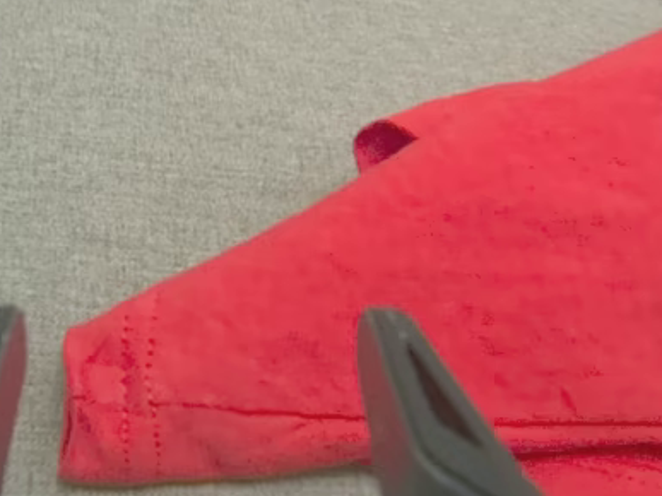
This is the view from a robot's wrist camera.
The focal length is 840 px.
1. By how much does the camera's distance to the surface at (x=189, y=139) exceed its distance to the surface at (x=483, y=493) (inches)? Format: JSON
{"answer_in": 5.3}
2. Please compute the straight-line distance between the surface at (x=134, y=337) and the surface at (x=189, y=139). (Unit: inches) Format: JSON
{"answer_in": 3.3}
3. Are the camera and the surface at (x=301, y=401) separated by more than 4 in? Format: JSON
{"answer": true}
